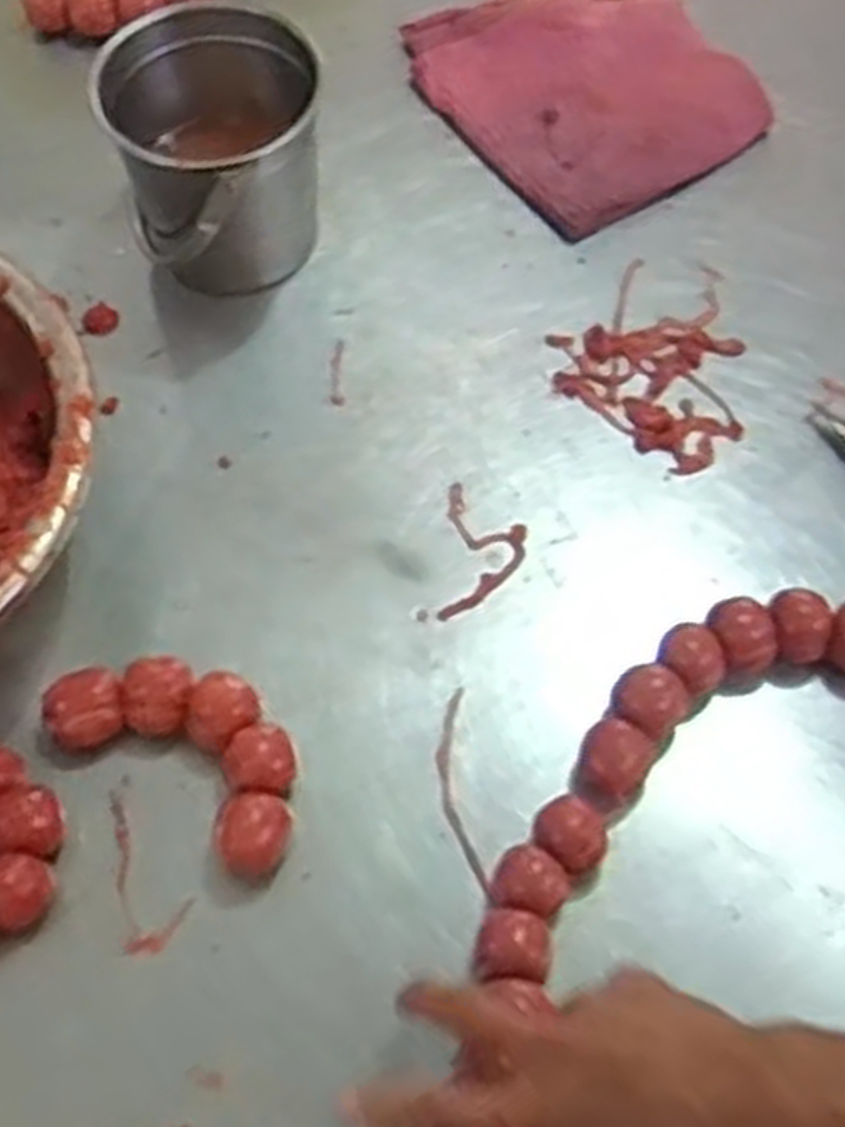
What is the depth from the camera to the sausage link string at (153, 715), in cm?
65.2
